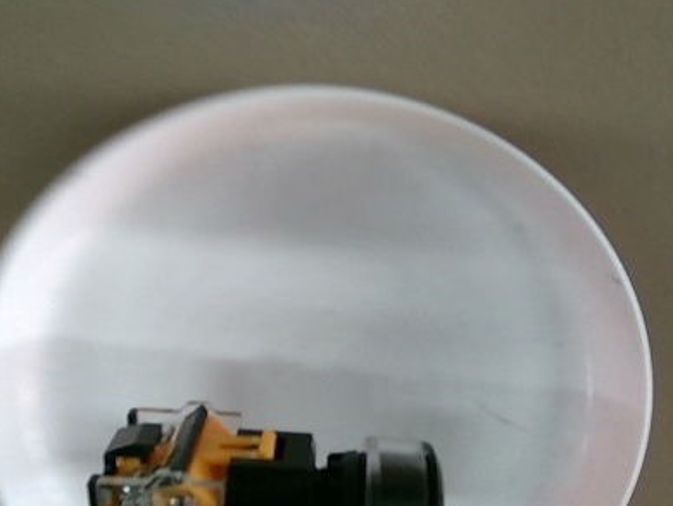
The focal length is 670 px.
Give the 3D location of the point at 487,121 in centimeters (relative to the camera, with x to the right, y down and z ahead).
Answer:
(4.0, -3.4, 17.9)

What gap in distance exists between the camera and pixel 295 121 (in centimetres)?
16.8

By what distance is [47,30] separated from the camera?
0.169 metres

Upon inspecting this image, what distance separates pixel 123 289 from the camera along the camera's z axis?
18.5cm

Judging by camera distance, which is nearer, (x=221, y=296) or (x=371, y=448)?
(x=371, y=448)

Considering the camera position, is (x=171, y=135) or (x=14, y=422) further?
(x=14, y=422)

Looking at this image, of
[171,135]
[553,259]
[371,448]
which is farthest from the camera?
[553,259]

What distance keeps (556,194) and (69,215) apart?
12.0cm

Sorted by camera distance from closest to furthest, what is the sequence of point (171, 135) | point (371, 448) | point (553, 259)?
point (371, 448) → point (171, 135) → point (553, 259)

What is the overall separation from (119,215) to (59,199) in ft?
0.062

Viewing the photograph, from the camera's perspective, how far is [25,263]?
16.6cm

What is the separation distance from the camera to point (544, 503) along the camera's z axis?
20.2 centimetres

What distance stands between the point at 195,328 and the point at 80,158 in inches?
2.20

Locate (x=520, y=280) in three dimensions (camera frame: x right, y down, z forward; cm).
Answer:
(5.1, 0.8, 18.7)

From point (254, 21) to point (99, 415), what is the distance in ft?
0.393

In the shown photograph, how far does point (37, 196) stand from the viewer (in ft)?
0.591

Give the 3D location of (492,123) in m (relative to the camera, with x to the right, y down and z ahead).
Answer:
(0.041, -0.034, 0.179)

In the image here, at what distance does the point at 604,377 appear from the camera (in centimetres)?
18.7

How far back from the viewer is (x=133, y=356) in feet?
0.626

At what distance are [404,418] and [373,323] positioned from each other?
0.032m

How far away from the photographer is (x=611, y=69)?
0.177 metres

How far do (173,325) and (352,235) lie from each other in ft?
0.187
